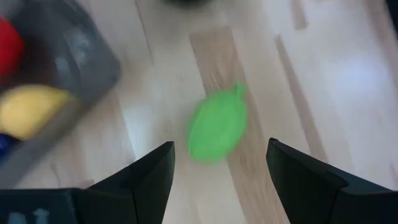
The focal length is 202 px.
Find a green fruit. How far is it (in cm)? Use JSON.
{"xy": [217, 123], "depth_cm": 16.1}
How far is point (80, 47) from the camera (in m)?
0.202
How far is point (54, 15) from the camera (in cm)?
20.1
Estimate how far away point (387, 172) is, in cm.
21.9
